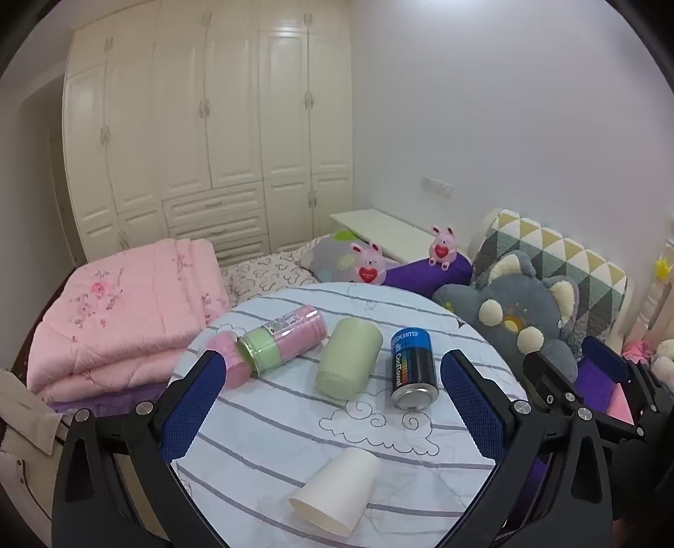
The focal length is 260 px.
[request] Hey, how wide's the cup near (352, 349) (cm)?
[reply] Roughly 7.2 cm.
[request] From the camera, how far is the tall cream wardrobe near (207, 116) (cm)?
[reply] Roughly 140.7 cm.
